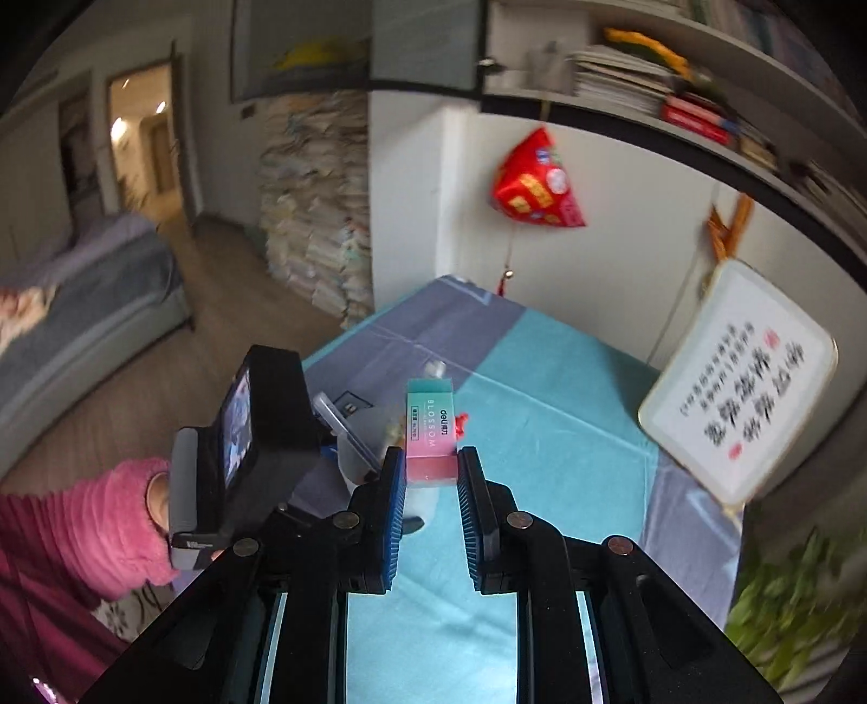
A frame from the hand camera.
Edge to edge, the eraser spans 19 millimetres.
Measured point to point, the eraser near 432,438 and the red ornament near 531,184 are 504 millimetres apart.
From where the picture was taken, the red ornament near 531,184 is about 469 millimetres away.
